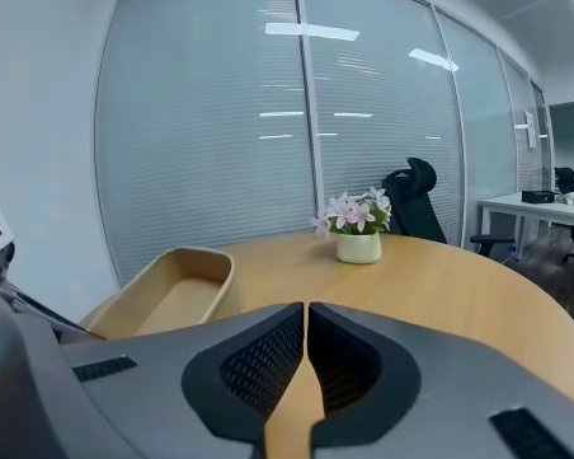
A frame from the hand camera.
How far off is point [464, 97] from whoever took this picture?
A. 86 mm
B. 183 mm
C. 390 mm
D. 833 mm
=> D.
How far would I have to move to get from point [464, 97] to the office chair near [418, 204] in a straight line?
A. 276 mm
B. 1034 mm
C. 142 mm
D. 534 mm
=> B.
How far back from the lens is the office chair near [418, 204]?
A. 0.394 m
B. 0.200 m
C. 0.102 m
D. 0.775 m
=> D.
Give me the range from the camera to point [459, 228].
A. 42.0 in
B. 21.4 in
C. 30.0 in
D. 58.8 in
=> A.
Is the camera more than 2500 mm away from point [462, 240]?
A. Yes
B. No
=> B.
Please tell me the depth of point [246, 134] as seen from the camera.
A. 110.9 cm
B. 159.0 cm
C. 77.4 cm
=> C.
